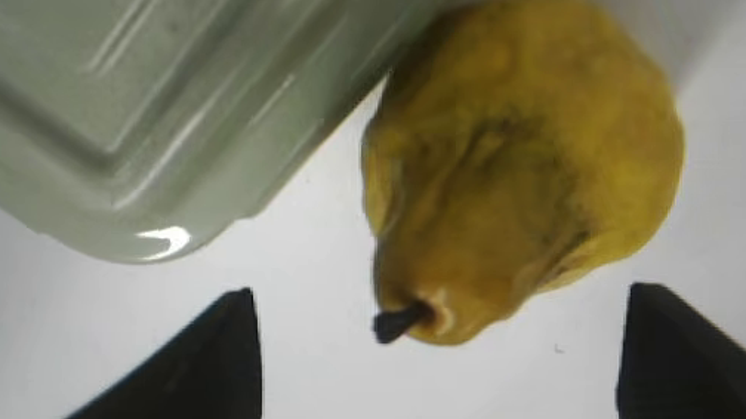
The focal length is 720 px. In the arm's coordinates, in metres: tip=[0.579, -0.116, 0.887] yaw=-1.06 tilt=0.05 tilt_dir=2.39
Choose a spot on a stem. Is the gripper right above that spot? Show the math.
Stem: at (398, 323)
Where the gripper would land: (440, 314)
Offset right in the image ≈ -0.008 m
Offset up in the image ≈ 0.000 m
Image right, in the arm's axes = (cos(yaw), sin(yaw)) = (cos(-1.06), sin(-1.06)) = (0.489, -0.872)
Image up, in the arm's axes = (-sin(yaw), cos(yaw)) = (0.872, 0.489)
Move = offset right · image right + offset up · image up = -0.008 · (0.489, -0.872) + 0.000 · (0.872, 0.489) = (-0.004, 0.007) m
Target = tip + move = (0.579, -0.116) + (-0.004, 0.007) = (0.575, -0.109) m
Distance to move = √((-0.004)² + 0.007²) = 0.008 m
Lined up (within 0.02 m)? 0.008 < 0.02, so yes
